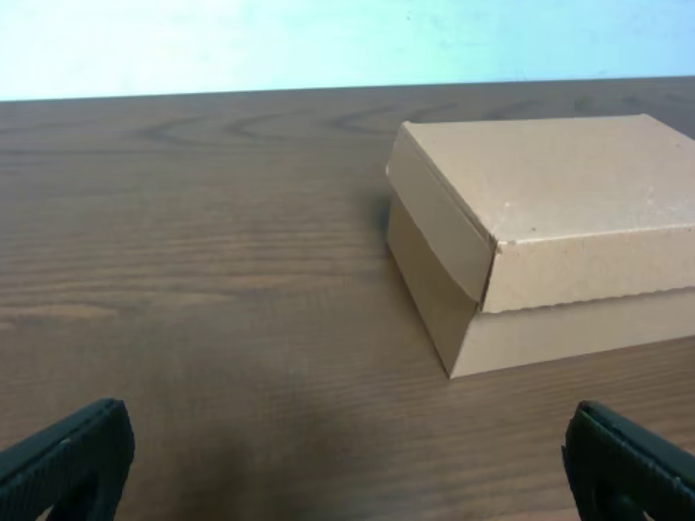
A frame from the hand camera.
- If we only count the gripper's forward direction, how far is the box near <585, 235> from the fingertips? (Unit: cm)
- The box is 13.1 cm ahead.
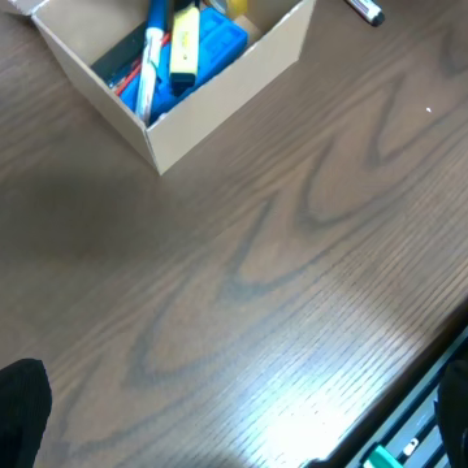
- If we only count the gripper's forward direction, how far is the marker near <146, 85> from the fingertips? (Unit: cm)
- The marker near <146, 85> is 33.7 cm ahead.
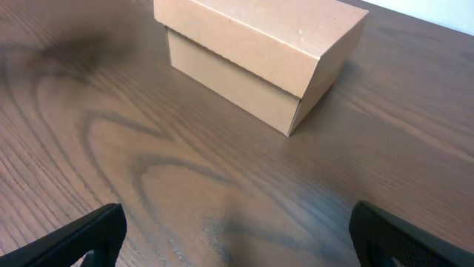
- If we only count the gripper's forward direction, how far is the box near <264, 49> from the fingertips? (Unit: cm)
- The box is 15.3 cm ahead.
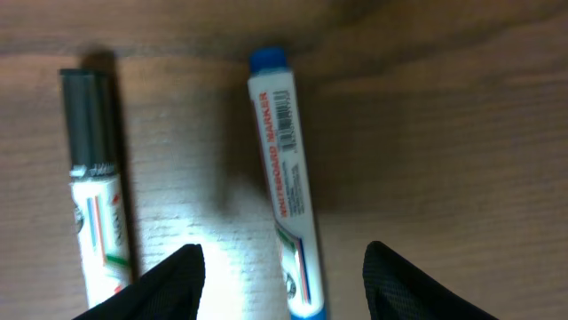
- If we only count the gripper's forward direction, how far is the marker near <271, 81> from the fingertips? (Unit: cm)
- The marker near <271, 81> is 2.8 cm ahead.
